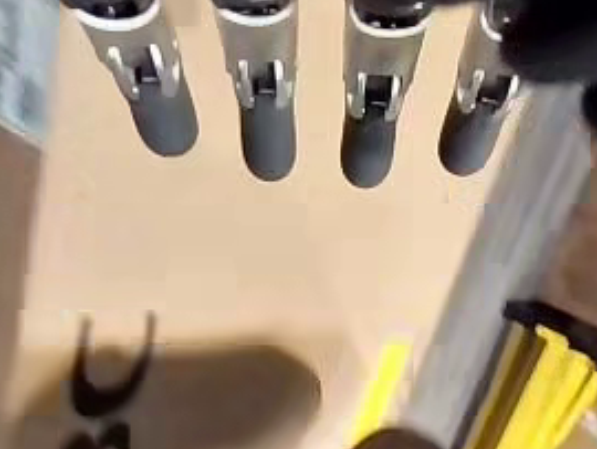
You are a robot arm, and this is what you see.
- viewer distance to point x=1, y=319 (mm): 243
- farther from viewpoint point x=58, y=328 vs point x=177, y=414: point x=177, y=414
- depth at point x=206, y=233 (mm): 280
